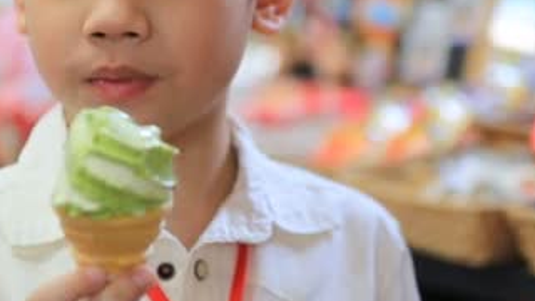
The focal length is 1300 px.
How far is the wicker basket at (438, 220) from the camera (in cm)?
226.2
